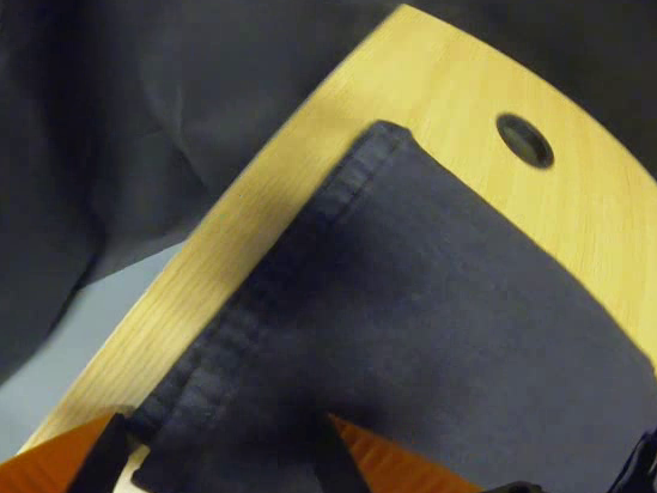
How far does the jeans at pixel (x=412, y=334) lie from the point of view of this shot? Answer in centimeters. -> The camera is 17.2 centimeters from the jeans at pixel (x=412, y=334).
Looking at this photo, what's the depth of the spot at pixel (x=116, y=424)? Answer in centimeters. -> Roughly 11.6 centimeters.
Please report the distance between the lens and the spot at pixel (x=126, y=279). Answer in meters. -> Looks like 0.806 meters.
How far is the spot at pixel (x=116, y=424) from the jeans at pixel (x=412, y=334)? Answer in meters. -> Estimated: 0.135 meters.
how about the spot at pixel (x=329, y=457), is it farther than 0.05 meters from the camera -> yep
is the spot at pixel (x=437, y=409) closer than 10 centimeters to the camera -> nope
